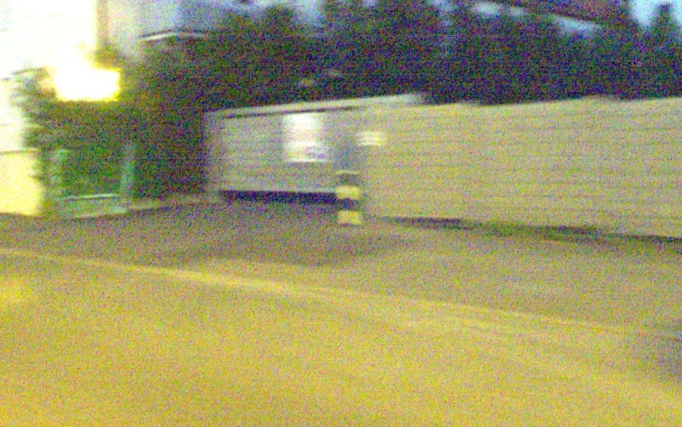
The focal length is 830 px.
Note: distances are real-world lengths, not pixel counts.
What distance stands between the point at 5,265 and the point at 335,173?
9268 millimetres

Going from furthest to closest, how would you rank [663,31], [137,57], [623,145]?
[663,31]
[137,57]
[623,145]

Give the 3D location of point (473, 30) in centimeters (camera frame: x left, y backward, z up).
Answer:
(-475, -2939, 639)

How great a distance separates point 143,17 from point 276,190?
667 centimetres

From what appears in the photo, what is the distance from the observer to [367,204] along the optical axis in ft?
50.9

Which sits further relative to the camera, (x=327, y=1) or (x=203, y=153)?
(x=327, y=1)

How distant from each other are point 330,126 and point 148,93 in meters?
4.97

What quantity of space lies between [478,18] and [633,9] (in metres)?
17.8

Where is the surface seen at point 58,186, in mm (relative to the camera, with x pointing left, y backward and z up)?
(6501, -20316, 647)

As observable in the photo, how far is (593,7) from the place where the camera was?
40801 mm

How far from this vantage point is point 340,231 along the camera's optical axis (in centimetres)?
1266

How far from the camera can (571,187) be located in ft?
40.3

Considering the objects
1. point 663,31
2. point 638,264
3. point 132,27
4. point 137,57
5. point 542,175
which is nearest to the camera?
point 638,264

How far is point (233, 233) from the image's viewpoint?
44.0 ft

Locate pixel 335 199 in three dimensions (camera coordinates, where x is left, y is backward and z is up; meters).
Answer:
(0.08, -18.27, 0.30)

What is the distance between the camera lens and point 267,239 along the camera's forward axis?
495 inches

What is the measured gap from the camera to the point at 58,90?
65.6 feet

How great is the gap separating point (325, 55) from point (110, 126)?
7.28 m

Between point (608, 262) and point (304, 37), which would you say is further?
point (304, 37)

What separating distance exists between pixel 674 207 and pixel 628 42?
27968mm

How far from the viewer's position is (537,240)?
10718mm

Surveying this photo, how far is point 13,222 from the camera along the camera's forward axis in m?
17.5

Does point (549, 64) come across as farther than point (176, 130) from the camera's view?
Yes
